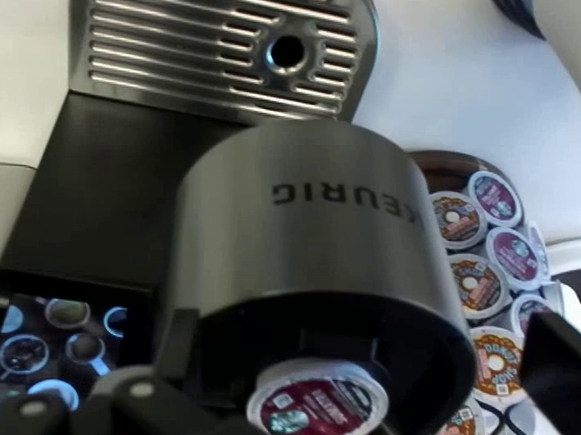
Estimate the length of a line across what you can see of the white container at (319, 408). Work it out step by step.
Physical span ≈ 5.2 cm
Edges: (247, 403), (388, 403)
Span in the image = 388 - 247 = 141 px
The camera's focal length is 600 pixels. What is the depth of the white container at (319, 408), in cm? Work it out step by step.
Depth = focal length × physical span / span in the image = 600 × 5.2 / 141 = 22.1 cm
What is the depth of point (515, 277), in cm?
42.7
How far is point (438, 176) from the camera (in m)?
0.493
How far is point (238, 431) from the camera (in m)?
0.095
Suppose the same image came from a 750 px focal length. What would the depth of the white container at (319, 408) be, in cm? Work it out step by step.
Depth = focal length × physical span / span in the image = 750 × 5.2 / 141 = 27.7 cm
